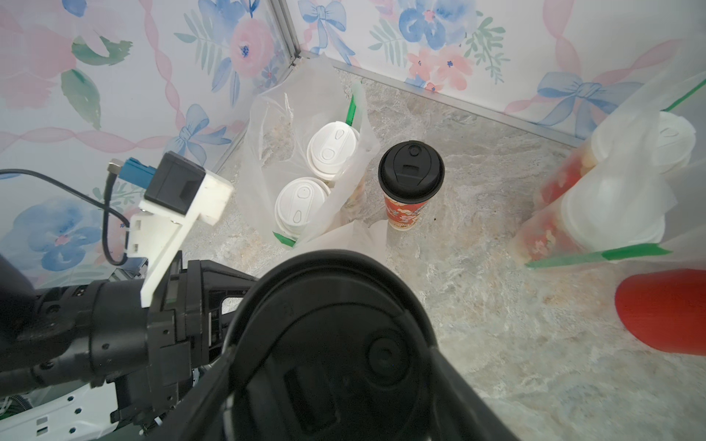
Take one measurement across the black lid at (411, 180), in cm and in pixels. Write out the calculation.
True size ≈ 8.3 cm
Edges: (411, 140), (411, 203)
Size in the image = 203 − 140 = 63 px
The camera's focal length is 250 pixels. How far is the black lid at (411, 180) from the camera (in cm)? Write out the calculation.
Depth = focal length × true size / size in the image = 250 × 8.3 / 63 = 32.9 cm
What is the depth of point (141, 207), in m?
0.156
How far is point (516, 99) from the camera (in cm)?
51.3
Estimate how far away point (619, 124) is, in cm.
30.2
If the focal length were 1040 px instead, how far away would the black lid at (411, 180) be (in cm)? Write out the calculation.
Depth = focal length × true size / size in the image = 1040 × 8.3 / 63 = 137.0 cm
